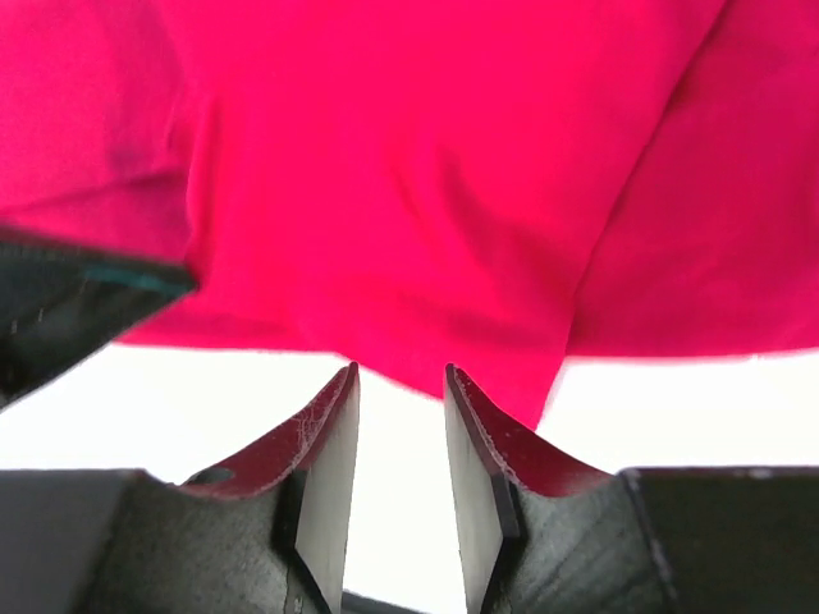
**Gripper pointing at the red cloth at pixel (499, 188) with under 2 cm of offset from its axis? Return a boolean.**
false

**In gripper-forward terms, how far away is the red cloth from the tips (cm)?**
5.7

